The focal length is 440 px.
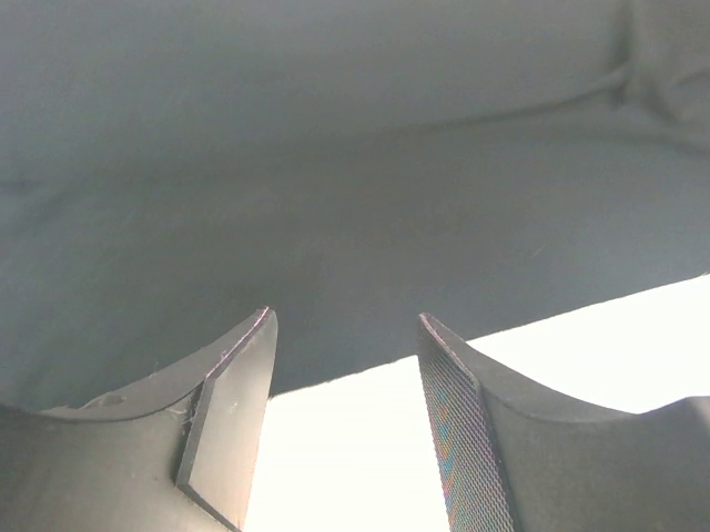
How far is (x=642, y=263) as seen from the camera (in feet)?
0.984

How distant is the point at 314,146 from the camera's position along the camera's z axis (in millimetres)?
254

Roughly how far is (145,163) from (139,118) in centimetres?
2.6

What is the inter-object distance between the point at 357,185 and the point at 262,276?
0.077 m

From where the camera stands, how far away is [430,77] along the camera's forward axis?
11.10 inches

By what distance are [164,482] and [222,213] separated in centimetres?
18.2

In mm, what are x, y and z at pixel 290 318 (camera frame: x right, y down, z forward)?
(-30, 26, 237)

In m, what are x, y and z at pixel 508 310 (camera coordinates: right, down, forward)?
(0.101, 0.025, 0.269)

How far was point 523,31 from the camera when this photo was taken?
1.006 ft

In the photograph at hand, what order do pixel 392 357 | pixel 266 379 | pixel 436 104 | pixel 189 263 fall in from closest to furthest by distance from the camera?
pixel 266 379 < pixel 189 263 < pixel 392 357 < pixel 436 104

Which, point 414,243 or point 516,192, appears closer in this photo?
point 414,243

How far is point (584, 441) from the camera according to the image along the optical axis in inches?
1.90

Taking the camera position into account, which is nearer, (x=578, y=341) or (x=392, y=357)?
(x=392, y=357)

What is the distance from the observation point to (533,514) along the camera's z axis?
0.206 ft

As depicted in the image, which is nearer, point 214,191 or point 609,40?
point 214,191

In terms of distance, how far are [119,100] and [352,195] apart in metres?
0.136

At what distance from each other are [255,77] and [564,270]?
227mm

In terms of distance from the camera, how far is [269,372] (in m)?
0.138

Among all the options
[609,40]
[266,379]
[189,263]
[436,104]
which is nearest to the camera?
[266,379]

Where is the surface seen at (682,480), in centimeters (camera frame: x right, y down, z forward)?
(2.9, 1.8, 3.7)

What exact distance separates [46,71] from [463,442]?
26.5 cm

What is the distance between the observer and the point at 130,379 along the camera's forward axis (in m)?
0.213

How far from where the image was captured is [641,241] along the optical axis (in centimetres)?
30.2
